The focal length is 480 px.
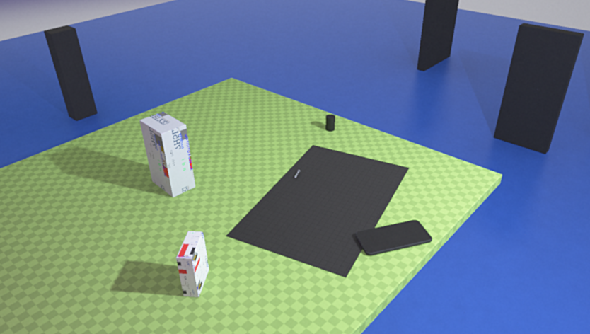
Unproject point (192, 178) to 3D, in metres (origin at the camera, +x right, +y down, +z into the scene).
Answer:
(-0.242, 0.028, 1.143)

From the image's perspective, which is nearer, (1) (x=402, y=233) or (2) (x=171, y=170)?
(1) (x=402, y=233)

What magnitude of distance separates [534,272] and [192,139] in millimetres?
1446

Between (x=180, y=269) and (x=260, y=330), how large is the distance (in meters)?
0.173

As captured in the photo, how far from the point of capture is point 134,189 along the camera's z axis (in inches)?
45.49

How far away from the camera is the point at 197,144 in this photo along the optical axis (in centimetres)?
133.3

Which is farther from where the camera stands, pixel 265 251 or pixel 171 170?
pixel 171 170

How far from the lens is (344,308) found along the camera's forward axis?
838mm

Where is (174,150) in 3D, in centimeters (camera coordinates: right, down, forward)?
(-26.9, -3.7, 107.4)

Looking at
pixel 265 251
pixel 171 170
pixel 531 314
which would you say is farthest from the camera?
pixel 531 314

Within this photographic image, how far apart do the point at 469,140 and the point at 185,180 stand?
2.122 meters

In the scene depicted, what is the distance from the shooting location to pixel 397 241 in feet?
3.175

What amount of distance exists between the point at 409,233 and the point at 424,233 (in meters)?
0.030

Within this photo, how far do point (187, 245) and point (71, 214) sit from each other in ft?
1.279

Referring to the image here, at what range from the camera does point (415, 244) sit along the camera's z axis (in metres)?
0.964

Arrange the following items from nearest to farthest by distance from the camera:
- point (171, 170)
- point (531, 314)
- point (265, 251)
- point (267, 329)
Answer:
point (267, 329), point (265, 251), point (171, 170), point (531, 314)

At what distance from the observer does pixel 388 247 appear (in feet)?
3.130

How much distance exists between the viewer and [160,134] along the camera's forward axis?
1039 mm

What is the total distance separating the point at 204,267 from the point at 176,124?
1.124ft

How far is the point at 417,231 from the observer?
0.992 m

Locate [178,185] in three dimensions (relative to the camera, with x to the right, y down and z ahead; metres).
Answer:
(-0.270, 0.044, 1.121)

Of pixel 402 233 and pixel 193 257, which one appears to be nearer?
pixel 193 257

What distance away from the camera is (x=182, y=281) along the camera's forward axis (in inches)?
33.30
